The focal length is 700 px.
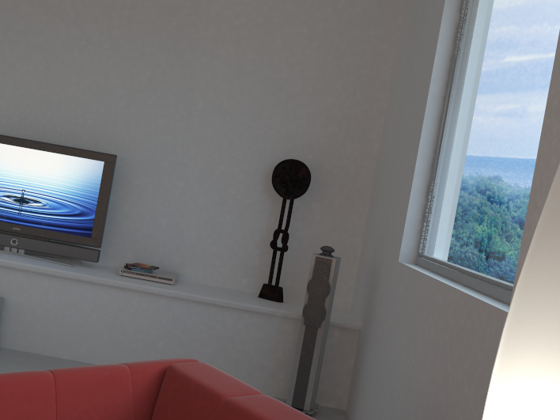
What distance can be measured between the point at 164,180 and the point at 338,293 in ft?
5.61

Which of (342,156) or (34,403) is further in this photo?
(342,156)

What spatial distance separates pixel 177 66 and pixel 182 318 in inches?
81.2

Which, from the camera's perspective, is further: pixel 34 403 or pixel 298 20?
pixel 298 20

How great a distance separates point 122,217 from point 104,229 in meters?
0.23

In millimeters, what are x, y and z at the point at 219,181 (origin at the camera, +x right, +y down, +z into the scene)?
(-500, -235, 5763)

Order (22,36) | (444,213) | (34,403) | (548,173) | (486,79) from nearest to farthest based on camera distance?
1. (548,173)
2. (34,403)
3. (486,79)
4. (444,213)
5. (22,36)

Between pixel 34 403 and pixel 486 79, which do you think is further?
pixel 486 79

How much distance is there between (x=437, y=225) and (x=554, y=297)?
9.86ft

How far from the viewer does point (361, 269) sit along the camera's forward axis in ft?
18.5

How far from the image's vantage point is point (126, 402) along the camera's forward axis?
8.54 ft

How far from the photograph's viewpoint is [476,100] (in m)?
3.72

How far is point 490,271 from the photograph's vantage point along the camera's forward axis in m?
3.07

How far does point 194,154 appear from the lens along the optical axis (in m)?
5.75

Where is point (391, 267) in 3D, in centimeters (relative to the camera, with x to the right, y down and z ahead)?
(70, 36, 447)

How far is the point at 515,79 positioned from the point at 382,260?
1913 millimetres

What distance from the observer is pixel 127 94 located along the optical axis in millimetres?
5724

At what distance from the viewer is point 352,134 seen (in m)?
5.79

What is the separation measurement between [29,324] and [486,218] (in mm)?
3483

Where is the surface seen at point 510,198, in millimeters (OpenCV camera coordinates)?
(958, -47, 2980)

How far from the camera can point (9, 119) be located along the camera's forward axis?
18.7 ft

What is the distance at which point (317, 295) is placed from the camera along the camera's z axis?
4853 mm

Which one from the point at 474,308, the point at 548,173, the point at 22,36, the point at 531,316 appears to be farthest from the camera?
the point at 22,36
